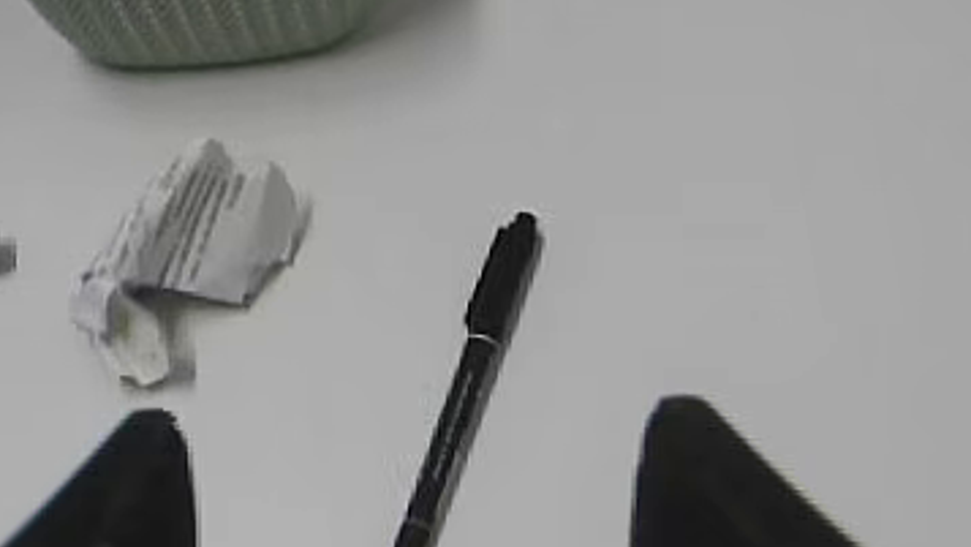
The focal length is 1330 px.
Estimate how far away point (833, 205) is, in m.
0.428
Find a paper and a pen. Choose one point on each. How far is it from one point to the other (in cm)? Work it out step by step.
Paper: pixel (216, 224), depth ~ 42.2 cm
Pen: pixel (493, 306), depth ~ 41.0 cm
Difference across the image ~ 9.1 cm
Depth difference = 42.2 - 41.0 = 1.2 cm
Straight-line distance = sqrt(difference across the image**2 + depth difference**2) = sqrt(9.1**2 + 1.2**2) = 9.2 cm
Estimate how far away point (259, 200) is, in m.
0.426
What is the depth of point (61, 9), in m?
0.464
